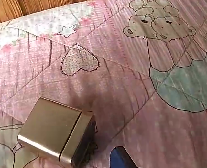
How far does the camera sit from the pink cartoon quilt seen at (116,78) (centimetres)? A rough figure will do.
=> 23cm
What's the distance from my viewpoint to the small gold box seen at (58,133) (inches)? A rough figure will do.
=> 6in
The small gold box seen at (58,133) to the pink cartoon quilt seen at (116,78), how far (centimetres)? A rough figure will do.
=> 11cm
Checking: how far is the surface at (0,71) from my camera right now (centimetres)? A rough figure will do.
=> 24cm
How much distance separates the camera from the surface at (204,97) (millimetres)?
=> 220mm
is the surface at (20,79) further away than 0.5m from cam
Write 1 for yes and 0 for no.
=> 0
